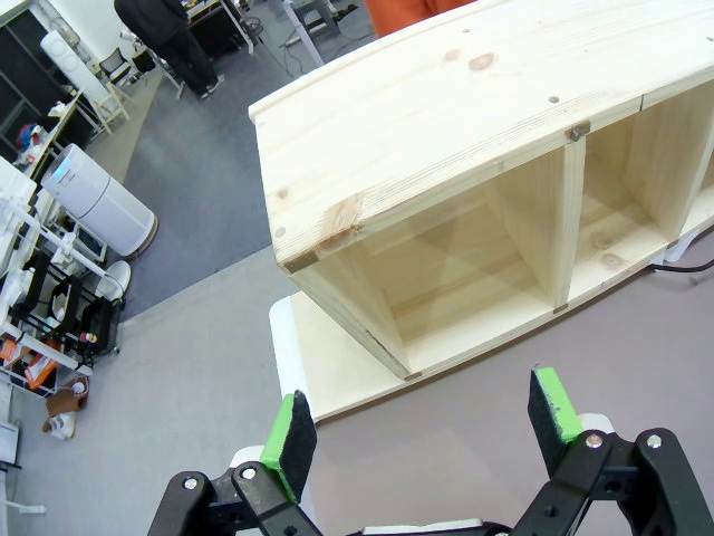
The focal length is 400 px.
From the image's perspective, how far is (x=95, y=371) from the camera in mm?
2065

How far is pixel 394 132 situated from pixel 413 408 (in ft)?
1.189

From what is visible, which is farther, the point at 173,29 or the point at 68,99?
the point at 68,99

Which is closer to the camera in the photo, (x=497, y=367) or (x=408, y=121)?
(x=408, y=121)

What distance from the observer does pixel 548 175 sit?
28.8 centimetres

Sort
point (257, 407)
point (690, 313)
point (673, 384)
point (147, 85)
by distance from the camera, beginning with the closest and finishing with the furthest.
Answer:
point (673, 384) → point (690, 313) → point (257, 407) → point (147, 85)

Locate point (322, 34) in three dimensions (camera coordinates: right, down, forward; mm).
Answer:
(-270, -1902, 2813)

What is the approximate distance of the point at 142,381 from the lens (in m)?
1.867

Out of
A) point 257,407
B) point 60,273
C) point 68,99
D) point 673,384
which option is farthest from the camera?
point 68,99

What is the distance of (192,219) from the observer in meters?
2.335

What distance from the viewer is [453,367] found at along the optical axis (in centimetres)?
50.5

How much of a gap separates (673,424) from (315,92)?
0.536 meters

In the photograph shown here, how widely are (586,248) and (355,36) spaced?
2768mm

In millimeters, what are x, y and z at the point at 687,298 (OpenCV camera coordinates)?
(446, 33, 413)

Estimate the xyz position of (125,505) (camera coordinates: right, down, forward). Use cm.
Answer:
(-113.9, 113.8, 152.2)

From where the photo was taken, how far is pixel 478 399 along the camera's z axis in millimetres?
474

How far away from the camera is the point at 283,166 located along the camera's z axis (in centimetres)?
28.3

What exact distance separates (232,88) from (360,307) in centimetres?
334.9

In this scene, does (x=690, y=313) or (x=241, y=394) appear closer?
(x=690, y=313)

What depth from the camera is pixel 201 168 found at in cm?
260.5

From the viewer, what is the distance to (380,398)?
0.522 meters

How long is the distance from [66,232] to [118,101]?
95.54 inches

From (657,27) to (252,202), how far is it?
212.8cm
